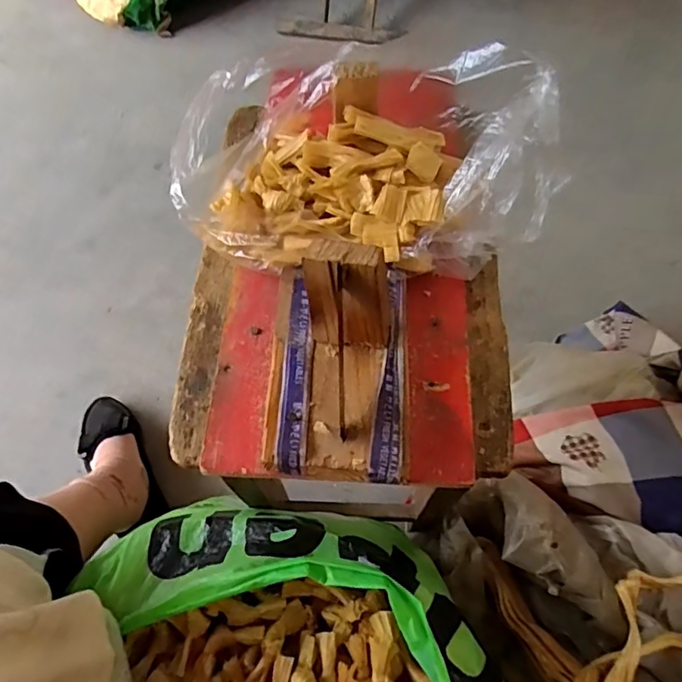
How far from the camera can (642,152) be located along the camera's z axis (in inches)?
43.58

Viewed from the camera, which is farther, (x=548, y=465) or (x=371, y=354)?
(x=548, y=465)

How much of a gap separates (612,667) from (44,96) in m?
1.427

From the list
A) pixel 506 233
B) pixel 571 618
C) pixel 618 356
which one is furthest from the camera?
pixel 506 233

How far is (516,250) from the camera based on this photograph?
3.007 ft

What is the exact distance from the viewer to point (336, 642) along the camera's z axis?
45.5 cm

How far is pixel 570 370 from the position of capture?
0.632m

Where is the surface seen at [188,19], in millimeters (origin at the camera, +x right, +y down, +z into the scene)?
(-370, -781, 1301)

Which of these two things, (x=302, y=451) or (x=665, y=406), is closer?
(x=302, y=451)

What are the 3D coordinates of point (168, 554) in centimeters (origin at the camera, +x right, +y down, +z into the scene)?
(-15.7, 19.4, 48.7)

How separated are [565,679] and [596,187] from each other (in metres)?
0.914

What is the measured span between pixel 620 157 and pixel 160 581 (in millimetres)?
1140

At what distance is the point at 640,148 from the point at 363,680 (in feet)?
3.694

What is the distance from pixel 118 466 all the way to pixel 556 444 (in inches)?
21.04

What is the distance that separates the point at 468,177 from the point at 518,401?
0.354m

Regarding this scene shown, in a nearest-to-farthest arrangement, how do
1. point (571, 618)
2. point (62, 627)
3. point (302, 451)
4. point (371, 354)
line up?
point (302, 451)
point (371, 354)
point (62, 627)
point (571, 618)

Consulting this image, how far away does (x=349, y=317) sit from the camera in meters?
0.325

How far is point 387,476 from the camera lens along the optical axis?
1.013 feet

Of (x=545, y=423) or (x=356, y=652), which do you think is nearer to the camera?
(x=356, y=652)

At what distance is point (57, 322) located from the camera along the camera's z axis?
2.950ft

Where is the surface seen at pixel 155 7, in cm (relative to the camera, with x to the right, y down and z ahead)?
(-41.2, -74.1, 119.0)

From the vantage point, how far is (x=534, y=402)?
0.628 metres

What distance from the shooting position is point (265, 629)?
464mm
